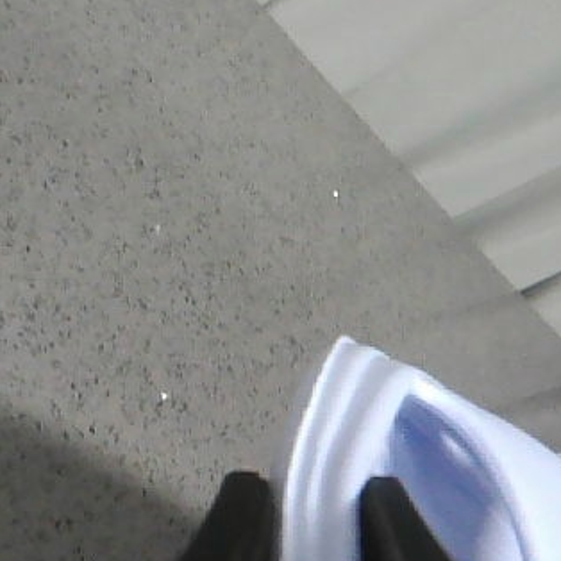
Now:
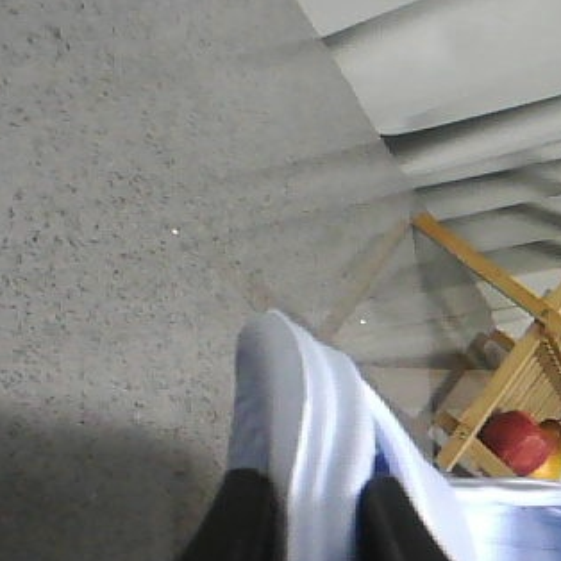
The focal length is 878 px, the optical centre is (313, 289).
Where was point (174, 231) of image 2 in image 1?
hidden
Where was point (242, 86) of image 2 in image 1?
[450, 352]
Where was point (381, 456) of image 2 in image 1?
moved
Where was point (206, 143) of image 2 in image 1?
hidden
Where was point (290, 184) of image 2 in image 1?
hidden
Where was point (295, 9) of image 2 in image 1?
[492, 271]
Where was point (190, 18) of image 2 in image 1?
[398, 301]
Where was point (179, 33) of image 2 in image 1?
[390, 316]
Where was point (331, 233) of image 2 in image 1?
hidden
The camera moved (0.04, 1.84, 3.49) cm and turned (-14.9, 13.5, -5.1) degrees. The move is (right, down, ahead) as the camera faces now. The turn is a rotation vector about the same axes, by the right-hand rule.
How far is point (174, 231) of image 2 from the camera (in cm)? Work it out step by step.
Same point in image 1: hidden, so can't triangulate
Depth by eye ≈ 46.8 cm
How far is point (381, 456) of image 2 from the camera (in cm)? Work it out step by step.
Same point in image 1: it moved, so can't triangulate
Depth by eye ≈ 12.2 cm
